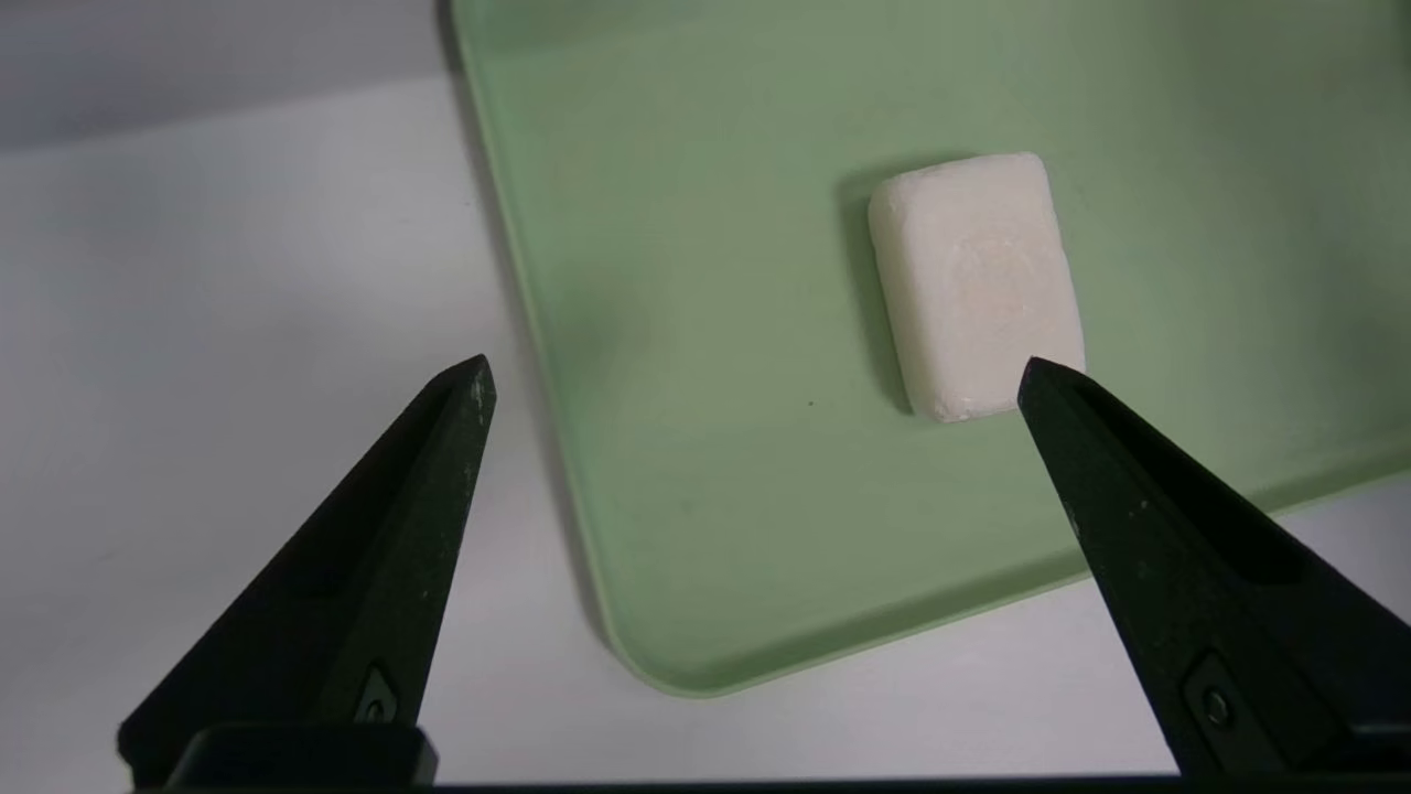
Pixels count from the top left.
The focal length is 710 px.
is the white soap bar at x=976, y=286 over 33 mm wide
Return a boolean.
true
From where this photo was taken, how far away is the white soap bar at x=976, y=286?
23.6 cm
